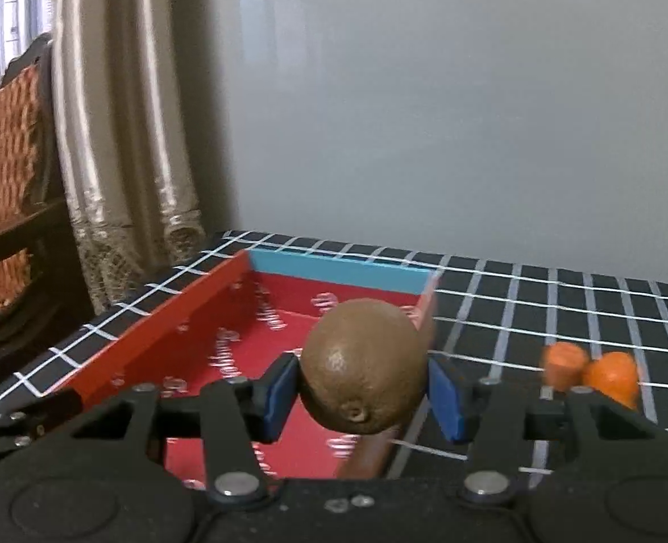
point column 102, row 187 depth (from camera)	54.8 centimetres
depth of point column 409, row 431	24.5 centimetres
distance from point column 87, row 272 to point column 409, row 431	59.1 centimetres
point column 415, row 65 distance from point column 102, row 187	46.2 centimetres
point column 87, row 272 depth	61.4 centimetres
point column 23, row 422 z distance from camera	13.1 centimetres
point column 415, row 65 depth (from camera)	43.4 centimetres
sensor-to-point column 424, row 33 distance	41.3 centimetres
